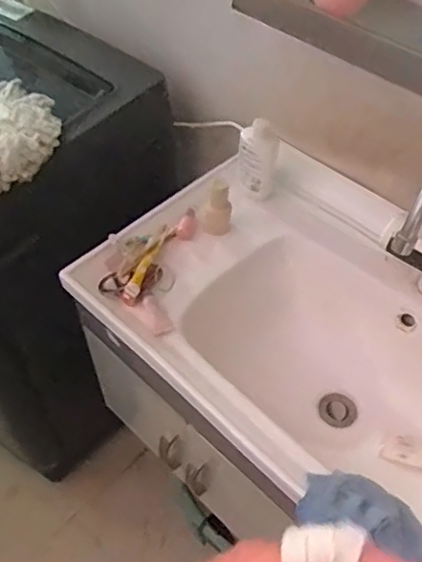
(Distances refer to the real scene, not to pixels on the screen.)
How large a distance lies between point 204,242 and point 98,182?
0.260m

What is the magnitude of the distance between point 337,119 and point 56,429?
0.997 m

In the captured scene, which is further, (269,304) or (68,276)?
(269,304)

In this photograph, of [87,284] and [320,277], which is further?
[320,277]

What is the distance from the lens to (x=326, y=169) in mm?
968

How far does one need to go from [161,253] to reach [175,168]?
341 mm

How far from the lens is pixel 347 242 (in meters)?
0.920

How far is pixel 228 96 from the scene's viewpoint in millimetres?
1292

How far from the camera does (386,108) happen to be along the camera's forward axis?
0.852 meters

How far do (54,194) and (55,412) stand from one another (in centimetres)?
64.0

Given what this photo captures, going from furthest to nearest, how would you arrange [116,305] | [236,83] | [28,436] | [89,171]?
[28,436] > [236,83] > [89,171] > [116,305]

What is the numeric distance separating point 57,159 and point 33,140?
8.2 centimetres

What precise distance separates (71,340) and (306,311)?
0.587 metres

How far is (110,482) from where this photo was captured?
4.863 feet

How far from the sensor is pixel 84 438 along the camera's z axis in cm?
143.6

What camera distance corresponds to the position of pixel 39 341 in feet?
4.026

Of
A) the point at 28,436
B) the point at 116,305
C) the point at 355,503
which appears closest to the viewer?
the point at 355,503

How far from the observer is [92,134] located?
936 mm

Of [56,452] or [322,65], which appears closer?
[322,65]

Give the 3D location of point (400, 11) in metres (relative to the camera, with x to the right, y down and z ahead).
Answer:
(0.216, -0.307, 0.665)

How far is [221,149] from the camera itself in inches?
46.02

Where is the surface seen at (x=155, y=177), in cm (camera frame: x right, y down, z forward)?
(-11.2, -20.7, 112.4)

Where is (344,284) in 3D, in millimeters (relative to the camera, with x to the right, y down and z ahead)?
(220, 6, 940)
